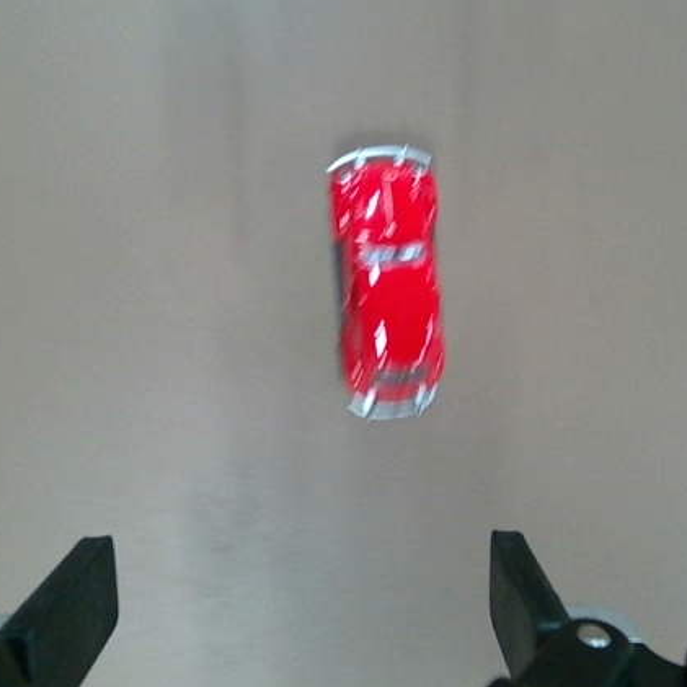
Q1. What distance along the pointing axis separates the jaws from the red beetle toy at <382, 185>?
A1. 0.112 meters

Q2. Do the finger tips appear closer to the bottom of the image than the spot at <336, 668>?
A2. no

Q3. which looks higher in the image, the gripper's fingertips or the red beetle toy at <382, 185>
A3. the red beetle toy at <382, 185>

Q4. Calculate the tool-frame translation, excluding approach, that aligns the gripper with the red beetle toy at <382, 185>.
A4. right by 0.026 meters; up by 0.104 meters

